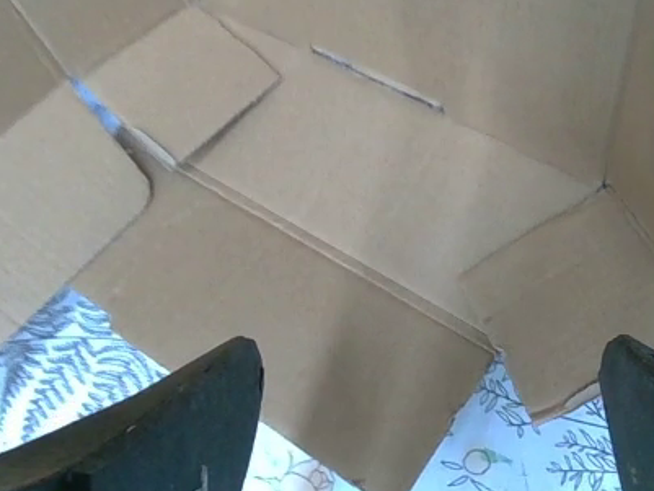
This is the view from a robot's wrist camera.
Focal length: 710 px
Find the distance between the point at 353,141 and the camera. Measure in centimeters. Somewhere near 26.1 centimeters.
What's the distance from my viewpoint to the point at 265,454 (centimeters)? It's roughly 24.3 centimeters from the lens.
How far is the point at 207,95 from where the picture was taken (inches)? Around 11.0 inches.
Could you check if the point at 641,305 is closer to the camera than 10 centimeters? No.
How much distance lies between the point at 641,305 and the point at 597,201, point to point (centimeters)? roughly 3.8 centimeters
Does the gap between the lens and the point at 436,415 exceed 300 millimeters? No.
